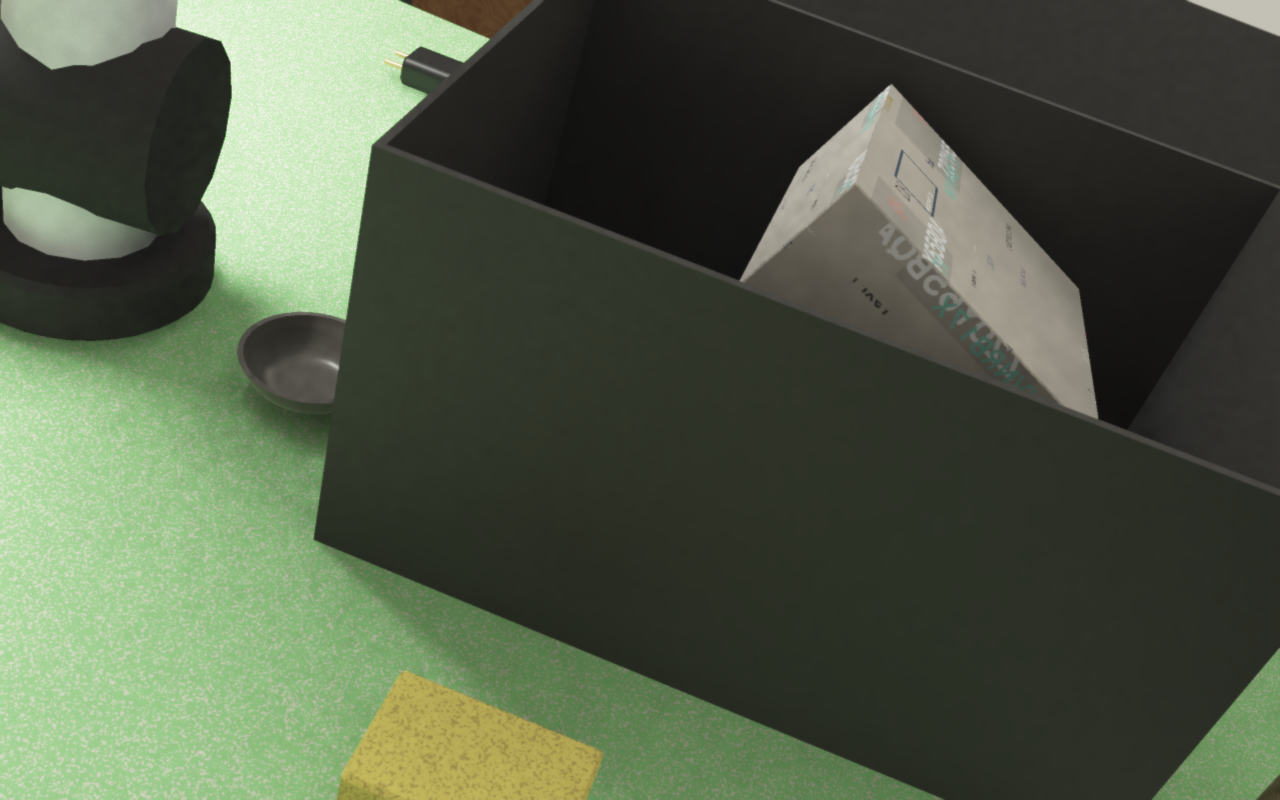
Prompt: If I'm looking through this camera, how far away is the point at x=302, y=277?
Response: 0.804 meters

Prompt: Range to the bowl at x=294, y=359?
Response: 0.737 meters

Prompt: i need the depth for the box at x=924, y=257
Response: 0.559 meters

Prompt: How much distance separates the camera from the charger at x=424, y=68?
Response: 1.006 meters

Prompt: If you measured from the camera, would the point at x=1113, y=222 or the point at x=601, y=554 be closer?
Response: the point at x=601, y=554

Prompt: How far away from the viewer does the point at x=584, y=121 sit?
Response: 0.812 meters

Prompt: What depth does the camera see the point at x=98, y=165 at?
Response: 0.652 meters

Prompt: Distance between the point at x=98, y=165 and the point at x=313, y=789 please
Response: 0.323 meters

